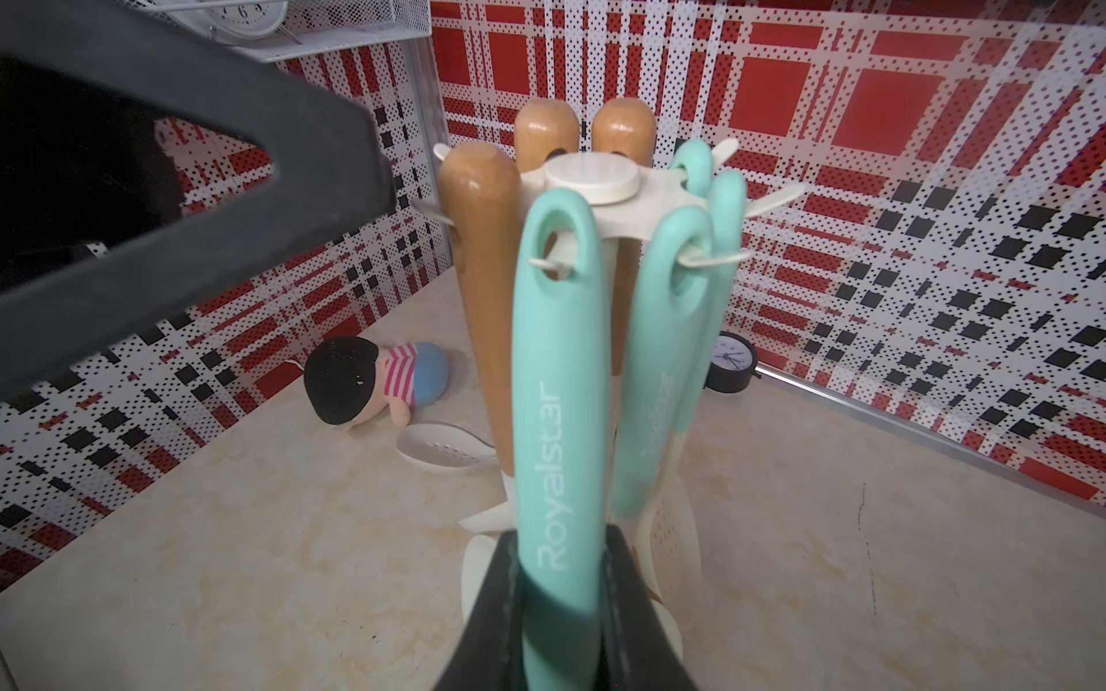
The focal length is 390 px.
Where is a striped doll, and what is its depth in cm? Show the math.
Location: (371, 382)
Edge pixels: (373, 417), (377, 346)
Size in the image = √((377 − 373)² + (417 − 346)²) = 71 px
Actual size ≈ 9.0 cm
Depth = focal length × actual size ÷ size in the image = 390 × 9.0 ÷ 71 = 49.4 cm
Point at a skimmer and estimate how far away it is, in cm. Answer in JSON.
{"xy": [559, 420], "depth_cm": 7.5}
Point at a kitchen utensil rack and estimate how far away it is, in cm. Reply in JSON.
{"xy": [589, 174], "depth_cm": 10.3}
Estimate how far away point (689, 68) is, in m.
0.469
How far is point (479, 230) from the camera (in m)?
0.098
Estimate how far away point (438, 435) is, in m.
0.530
